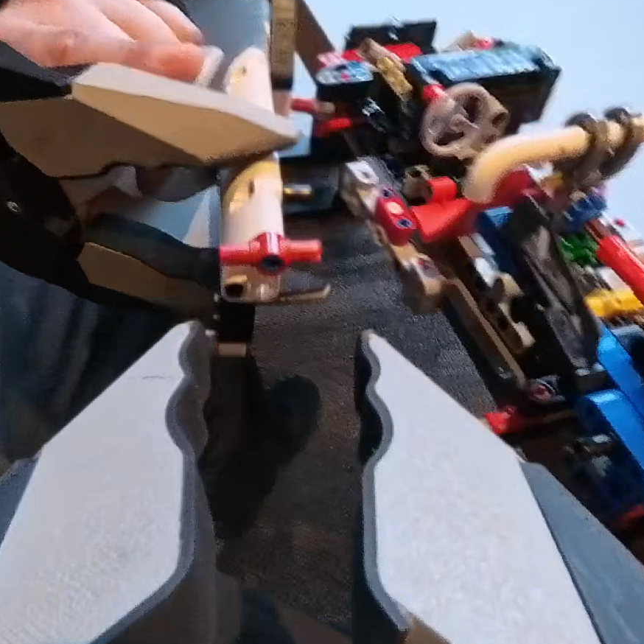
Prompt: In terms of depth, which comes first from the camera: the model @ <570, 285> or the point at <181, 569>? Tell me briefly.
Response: The point at <181, 569>.

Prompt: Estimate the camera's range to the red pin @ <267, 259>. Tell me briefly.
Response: That's 5.7 inches.

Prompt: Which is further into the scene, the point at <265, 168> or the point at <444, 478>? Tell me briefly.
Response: That would be the point at <265, 168>.

